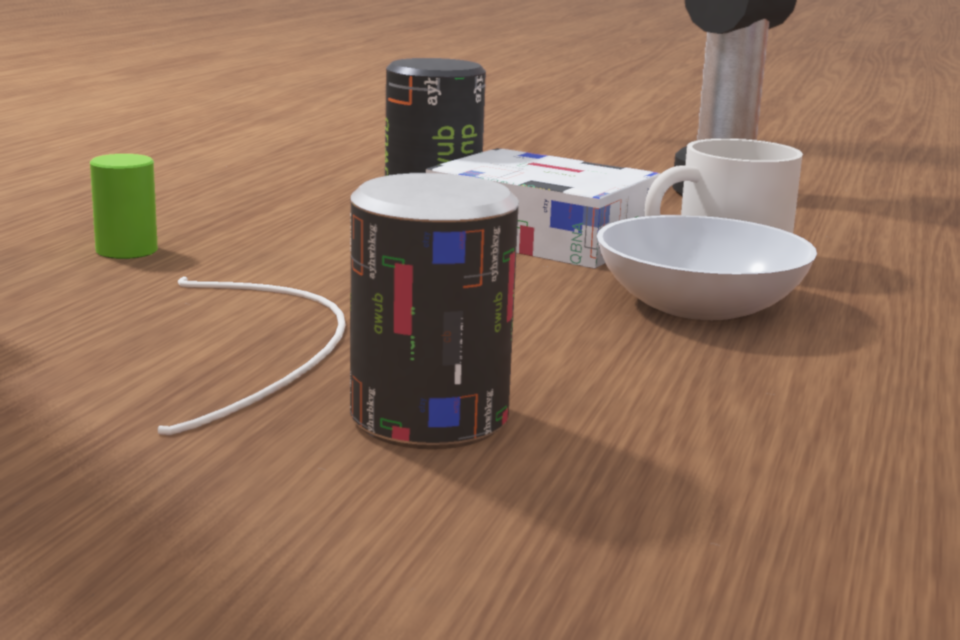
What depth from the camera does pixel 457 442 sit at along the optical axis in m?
0.567

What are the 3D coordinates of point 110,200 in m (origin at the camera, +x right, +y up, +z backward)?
(-0.235, 0.076, -0.816)

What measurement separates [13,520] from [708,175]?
502mm

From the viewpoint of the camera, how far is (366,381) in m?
0.568

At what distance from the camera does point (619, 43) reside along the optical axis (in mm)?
2066

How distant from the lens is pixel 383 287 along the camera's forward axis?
1.795ft

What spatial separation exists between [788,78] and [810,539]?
1344mm

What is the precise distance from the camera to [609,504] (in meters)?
0.525

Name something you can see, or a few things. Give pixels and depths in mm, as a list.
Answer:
- bowl (704, 253): 823 mm
- cylinder (124, 206): 817 mm

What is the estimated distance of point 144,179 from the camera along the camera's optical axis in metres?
0.820

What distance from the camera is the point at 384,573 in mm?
467

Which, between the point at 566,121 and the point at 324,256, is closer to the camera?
the point at 324,256

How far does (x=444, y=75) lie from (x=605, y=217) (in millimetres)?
169

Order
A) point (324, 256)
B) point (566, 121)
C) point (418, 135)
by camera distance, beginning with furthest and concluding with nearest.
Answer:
point (566, 121), point (418, 135), point (324, 256)

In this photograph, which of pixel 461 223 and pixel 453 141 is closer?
pixel 461 223

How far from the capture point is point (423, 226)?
0.533m

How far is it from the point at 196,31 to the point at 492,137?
0.915 metres

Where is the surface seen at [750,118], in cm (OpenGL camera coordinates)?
(21.6, 16.1, -102.7)
